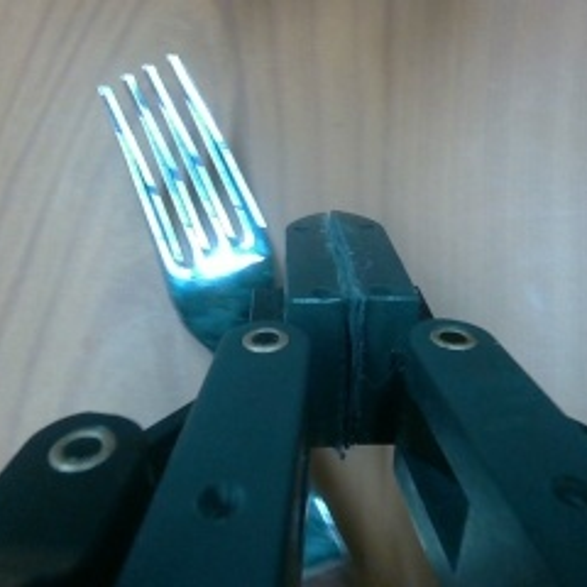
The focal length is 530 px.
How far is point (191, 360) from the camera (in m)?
0.110
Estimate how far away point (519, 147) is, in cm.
11.1
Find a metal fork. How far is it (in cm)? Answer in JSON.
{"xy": [204, 218], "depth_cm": 11.9}
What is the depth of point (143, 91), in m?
0.135
